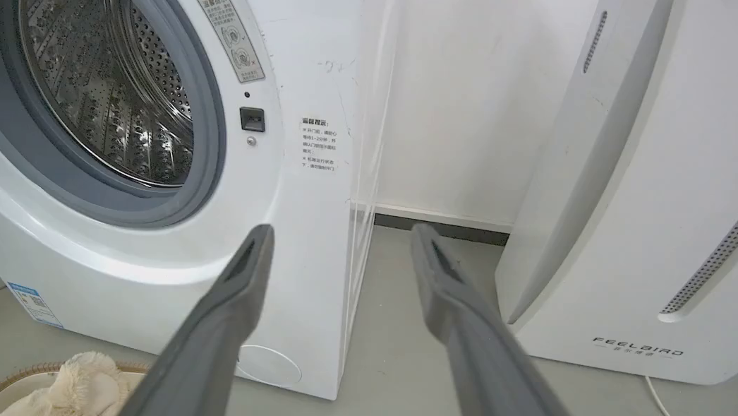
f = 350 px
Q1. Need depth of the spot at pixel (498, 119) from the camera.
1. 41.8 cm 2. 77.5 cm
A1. 2

